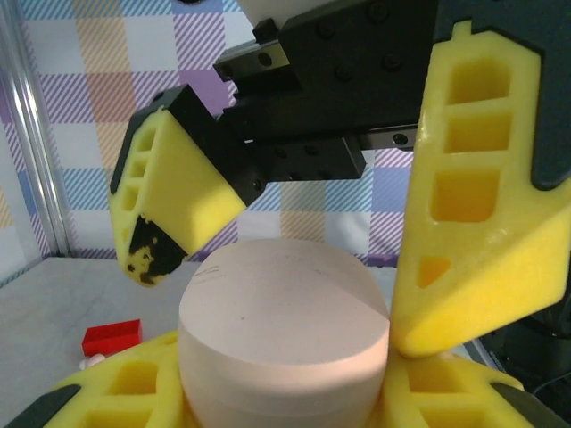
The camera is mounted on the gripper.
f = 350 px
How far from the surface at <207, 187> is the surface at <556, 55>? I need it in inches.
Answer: 4.5 inches.
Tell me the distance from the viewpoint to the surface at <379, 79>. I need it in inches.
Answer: 4.3 inches.
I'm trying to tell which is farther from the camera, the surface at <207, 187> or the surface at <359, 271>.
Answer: The surface at <207, 187>.
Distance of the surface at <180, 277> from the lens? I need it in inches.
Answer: 23.7 inches.
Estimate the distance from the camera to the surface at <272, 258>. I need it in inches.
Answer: 3.2 inches.
